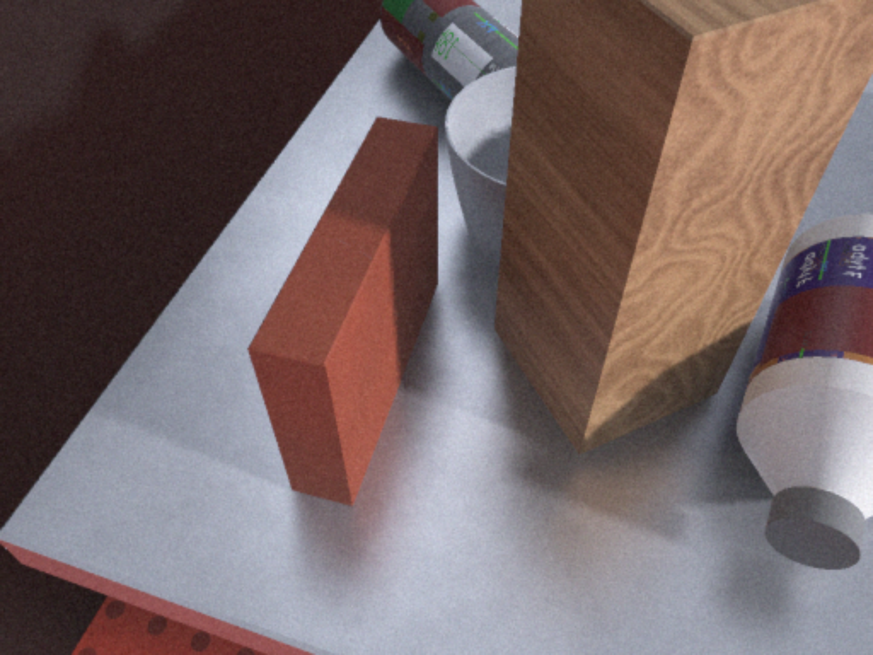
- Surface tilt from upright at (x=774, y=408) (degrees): 26 deg
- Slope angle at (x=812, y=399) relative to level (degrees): 46 deg
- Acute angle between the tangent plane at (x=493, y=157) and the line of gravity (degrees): 13 deg
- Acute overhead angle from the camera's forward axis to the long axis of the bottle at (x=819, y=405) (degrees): 27 deg
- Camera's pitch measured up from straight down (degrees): 39 deg
